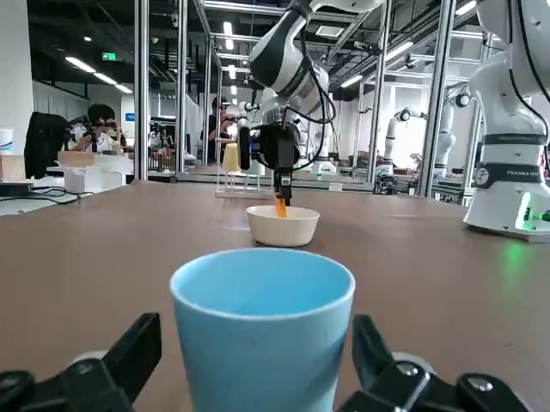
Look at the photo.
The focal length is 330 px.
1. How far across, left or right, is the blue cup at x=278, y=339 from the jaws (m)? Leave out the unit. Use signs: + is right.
0.010
